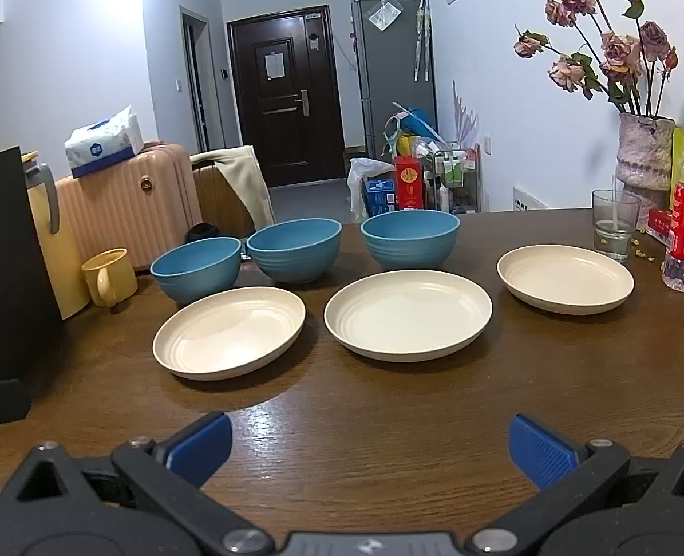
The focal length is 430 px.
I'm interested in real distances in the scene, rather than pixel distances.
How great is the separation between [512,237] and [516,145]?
1099 mm

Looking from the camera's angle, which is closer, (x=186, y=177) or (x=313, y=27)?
(x=186, y=177)

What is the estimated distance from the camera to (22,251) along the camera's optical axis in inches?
20.98

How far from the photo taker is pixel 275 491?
1.002 ft

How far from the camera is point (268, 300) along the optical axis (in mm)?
578

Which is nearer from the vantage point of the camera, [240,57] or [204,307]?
[204,307]

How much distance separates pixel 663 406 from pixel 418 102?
3.178 m

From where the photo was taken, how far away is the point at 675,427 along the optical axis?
27.9 cm

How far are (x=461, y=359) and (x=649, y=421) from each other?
8.18 inches

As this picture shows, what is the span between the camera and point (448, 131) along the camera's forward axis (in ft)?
9.222

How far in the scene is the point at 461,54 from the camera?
2.173 meters

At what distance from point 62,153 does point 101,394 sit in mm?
3051

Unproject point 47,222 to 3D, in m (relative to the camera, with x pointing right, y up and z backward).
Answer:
(-0.516, 0.107, -0.609)

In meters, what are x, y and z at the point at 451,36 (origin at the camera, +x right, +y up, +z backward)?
(0.654, 1.543, -2.309)

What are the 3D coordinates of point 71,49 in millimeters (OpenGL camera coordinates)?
(-2002, 1710, -2313)

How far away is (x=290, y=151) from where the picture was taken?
196.92 inches

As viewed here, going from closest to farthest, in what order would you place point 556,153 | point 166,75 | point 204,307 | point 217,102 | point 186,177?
point 204,307 → point 186,177 → point 556,153 → point 166,75 → point 217,102

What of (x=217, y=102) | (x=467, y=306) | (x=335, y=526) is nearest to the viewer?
(x=335, y=526)

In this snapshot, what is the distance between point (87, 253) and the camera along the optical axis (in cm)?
77.7

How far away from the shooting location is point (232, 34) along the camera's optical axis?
171.31 inches

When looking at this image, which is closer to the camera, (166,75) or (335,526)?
(335,526)

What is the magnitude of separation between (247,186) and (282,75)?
4.246m

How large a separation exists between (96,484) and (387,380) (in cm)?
36.3
